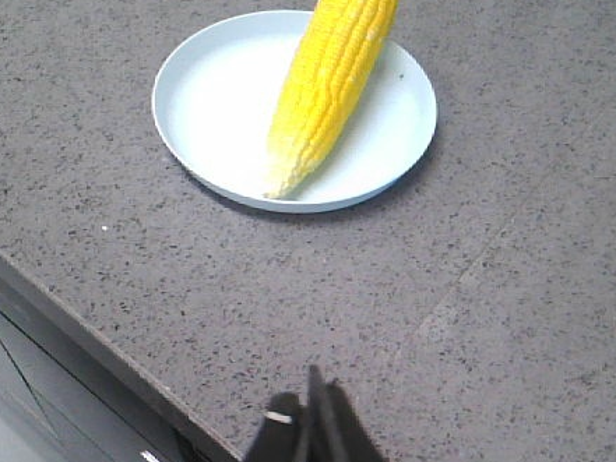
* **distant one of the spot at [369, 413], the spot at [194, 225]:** spot at [194, 225]
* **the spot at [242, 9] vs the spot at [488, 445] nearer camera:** spot at [488, 445]
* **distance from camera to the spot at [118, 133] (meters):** 0.448
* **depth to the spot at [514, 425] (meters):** 0.341
